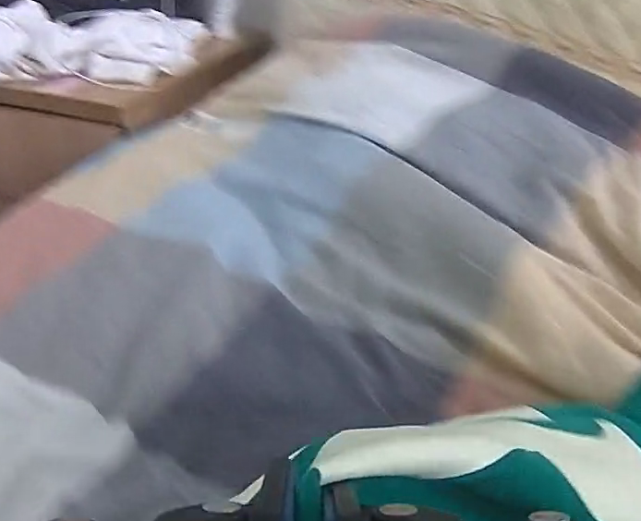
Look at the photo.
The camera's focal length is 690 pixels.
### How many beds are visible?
One

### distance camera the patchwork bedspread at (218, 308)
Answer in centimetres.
Maybe 52.9 centimetres.

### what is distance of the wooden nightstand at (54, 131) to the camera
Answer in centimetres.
The depth is 88.8 centimetres.

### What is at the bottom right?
Green and white fabric

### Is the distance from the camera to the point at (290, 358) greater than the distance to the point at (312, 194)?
No.

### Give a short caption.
Bed with a multicolored patchwork-style cover

